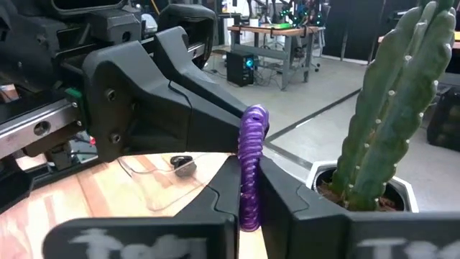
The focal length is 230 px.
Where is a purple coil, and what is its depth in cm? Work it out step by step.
Pixel: (254, 119)
Edges: (245, 230), (256, 105)
Size in pixels = √((256 - 245)² + (230 - 105)²) = 125 px
True size ≈ 5.2 cm
Depth = focal length × true size / size in pixels = 230 × 5.2 / 125 = 9.6 cm
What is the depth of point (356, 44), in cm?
456.6
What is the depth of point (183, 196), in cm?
50.5
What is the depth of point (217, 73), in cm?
446.5
